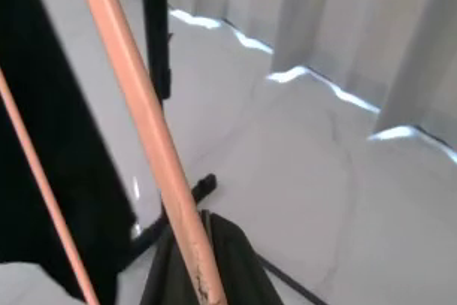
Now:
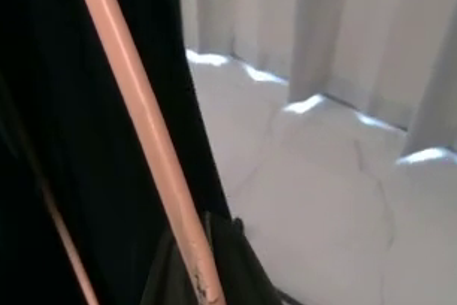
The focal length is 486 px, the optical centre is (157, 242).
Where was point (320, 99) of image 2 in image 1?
[302, 71]
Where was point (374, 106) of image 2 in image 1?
[351, 83]
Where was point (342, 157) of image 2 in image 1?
[317, 127]
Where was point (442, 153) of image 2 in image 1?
[411, 131]
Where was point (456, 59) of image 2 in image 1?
[429, 38]
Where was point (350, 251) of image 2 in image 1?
[313, 214]
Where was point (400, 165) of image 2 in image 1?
[372, 140]
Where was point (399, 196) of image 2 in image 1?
[365, 168]
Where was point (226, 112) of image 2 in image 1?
[212, 75]
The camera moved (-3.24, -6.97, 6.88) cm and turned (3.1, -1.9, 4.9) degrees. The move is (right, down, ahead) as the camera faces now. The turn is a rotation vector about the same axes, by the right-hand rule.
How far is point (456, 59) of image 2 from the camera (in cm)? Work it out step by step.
Match in image 1: (429, 38)
Lens distortion: too large to triangulate
Depth by eye ≈ 115.5 cm
